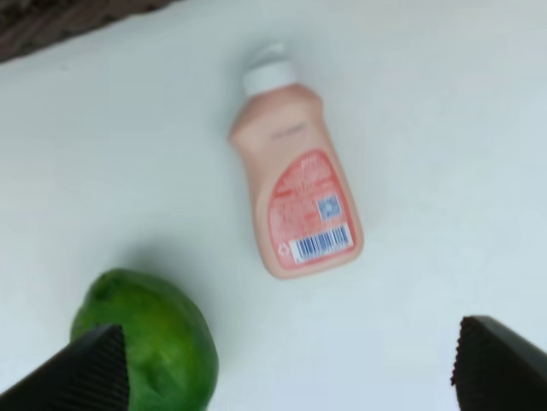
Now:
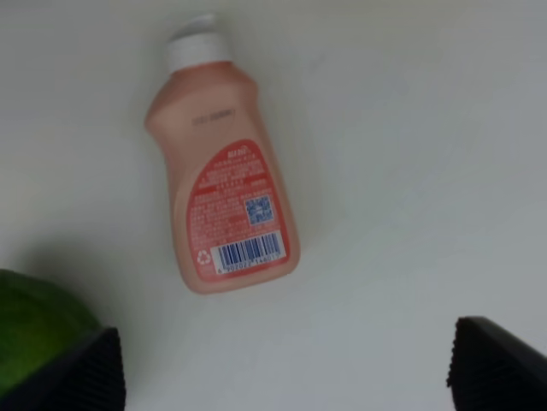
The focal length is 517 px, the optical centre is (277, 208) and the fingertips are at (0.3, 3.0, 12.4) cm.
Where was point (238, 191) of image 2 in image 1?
[311, 193]
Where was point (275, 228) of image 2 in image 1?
[343, 221]
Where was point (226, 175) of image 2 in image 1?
[299, 179]
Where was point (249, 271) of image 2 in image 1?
[323, 259]
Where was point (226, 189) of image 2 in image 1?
[300, 192]
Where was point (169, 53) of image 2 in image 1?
[247, 80]
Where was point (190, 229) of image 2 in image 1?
[270, 226]
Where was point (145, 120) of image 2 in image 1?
[228, 136]
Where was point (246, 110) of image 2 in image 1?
[314, 123]
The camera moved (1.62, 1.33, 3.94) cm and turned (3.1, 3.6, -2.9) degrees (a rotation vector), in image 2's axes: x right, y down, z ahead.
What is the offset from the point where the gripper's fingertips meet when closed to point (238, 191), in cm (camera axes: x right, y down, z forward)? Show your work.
In image 1: (311, 193)
Lens distortion: small
With the camera's turn undone = (311, 193) rotated by (-3.1, -3.6, 2.9) degrees = (278, 222)
Parallax in x = 278 - 238 = 40 px
Pixels from centre = 278 - 277 = 1 px
Depth = (focal length * move right - pixels from centre * move ahead) / parallax = (517 * 1.62 - 1 * 3.94) / 40 = (837.54 - 3.94) / 40 = 833.6 / 40 = 20.8 cm
Right of the camera = (x - centre x) * depth / focal length = (238 - 277) * 20.8 / 517 = -1.6 cm
Down from the camera = (y - centre y) * depth / focal length = (191 - 208) * 20.8 / 517 = -0.7 cm
From the fingertips = (right, down, depth) - fingertips = (-1.6, -0.7, 20.8) - (0.3, 3.0, 12.4) = (-1.9, -3.7, 8.4) cm
Would the fingertips close on that exact spot? no
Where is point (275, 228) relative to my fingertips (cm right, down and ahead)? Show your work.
In image 1: (343, 221)
Lens distortion: small
With the camera's turn undone = (343, 221) rotated by (-3.1, -3.6, 2.9) degrees = (309, 251)
Parallax in x = 309 - 275 = 34 px
Pixels from centre = 309 - 277 = 32 px
Depth = (focal length * move right - pixels from centre * move ahead) / parallax = (517 * 1.62 - 32 * 3.94) / 34 = (837.54 - 126.08) / 34 = 711.46 / 34 = 20.9 cm
Right of the camera = (x - centre x) * depth / focal length = (275 - 277) * 20.9 / 517 = -0.1 cm
Down from the camera = (y - centre y) * depth / focal length = (228 - 208) * 20.9 / 517 = 0.8 cm
From the fingertips = (right, down, depth) - fingertips = (-0.1, 0.8, 20.9) - (0.3, 3.0, 12.4) = (-0.4, -2.2, 8.5) cm
Would the fingertips close on that exact spot? no
